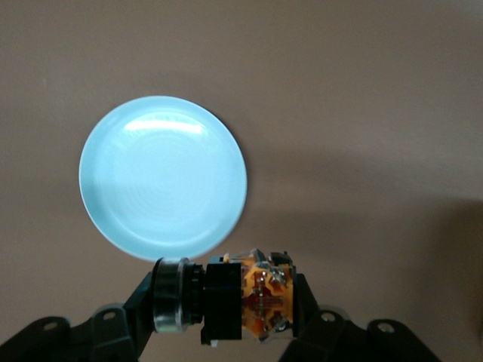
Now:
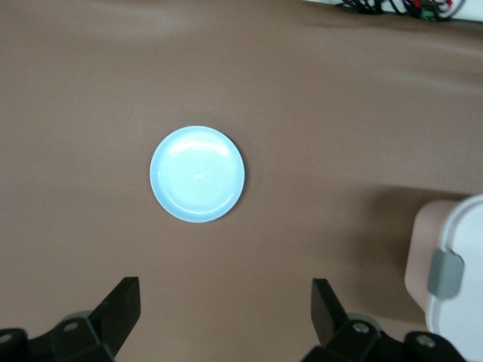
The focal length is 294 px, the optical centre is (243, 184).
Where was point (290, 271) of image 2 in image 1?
hidden
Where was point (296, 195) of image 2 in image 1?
[327, 212]
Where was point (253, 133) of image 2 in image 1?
[259, 109]
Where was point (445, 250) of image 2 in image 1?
out of view
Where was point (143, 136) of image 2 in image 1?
[66, 112]
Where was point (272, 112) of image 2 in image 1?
[293, 74]
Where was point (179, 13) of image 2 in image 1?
out of view
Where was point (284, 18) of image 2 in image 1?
out of view
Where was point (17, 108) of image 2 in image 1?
out of view
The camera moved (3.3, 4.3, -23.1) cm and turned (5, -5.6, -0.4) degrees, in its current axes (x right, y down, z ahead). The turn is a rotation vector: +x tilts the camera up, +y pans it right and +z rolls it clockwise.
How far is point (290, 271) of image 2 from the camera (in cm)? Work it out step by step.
In image 1: hidden, so can't triangulate
Depth ≈ 57.7 cm
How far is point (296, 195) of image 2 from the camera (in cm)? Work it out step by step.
In image 1: (327, 212)
Lens distortion: small
Corrected for the turn = (327, 212) rotated by (-5, 5.6, 0.4) degrees = (360, 240)
Shift in x = 360 − 296 = 64 px
Pixels from centre = 360 − 243 = 117 px
Depth = (focal length × move right − pixels from centre × move ahead) ÷ shift = (294 × 3.3 − 117 × (-23.1)) ÷ 64 = (970.2 − (-2702.7)) ÷ 64 = 3672.9 ÷ 64 = 57.4 cm
